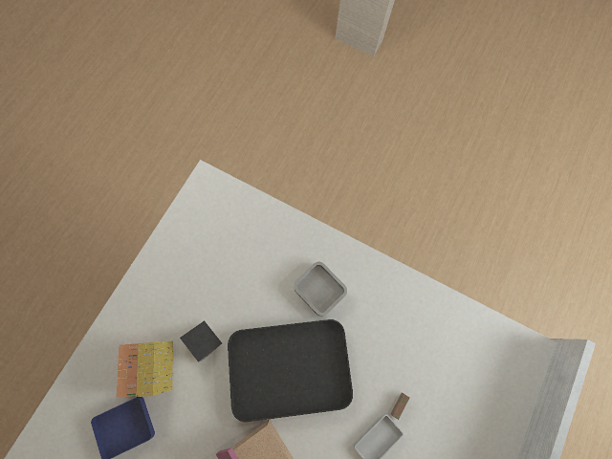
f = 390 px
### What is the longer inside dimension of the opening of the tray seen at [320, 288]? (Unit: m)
approximately 0.102 meters

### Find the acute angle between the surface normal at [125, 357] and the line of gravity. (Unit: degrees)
approximately 0 deg

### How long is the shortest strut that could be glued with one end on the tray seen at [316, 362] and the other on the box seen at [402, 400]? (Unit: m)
approximately 0.106 meters

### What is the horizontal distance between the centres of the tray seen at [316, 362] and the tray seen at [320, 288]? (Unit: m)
approximately 0.215 meters

